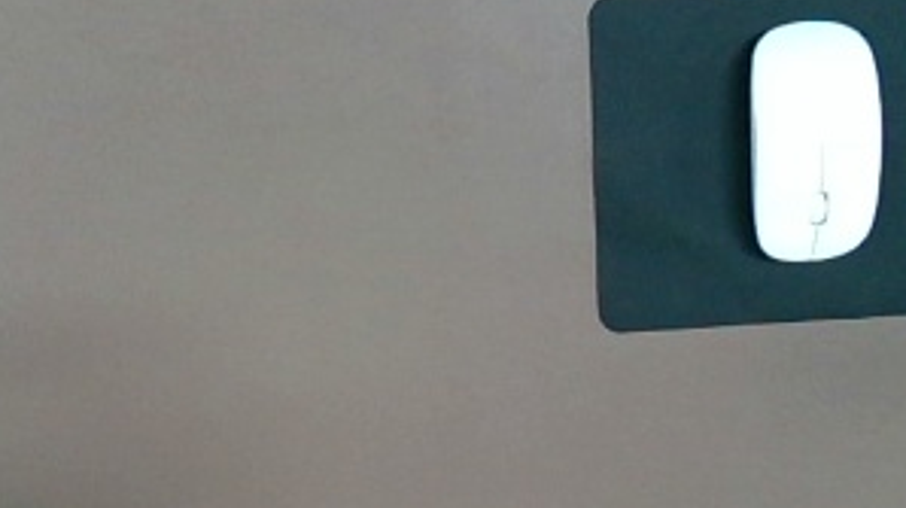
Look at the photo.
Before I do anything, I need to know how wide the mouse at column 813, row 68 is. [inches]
2.3 inches

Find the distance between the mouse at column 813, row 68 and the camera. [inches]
21.3 inches

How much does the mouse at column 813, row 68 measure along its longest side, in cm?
11.0 centimetres

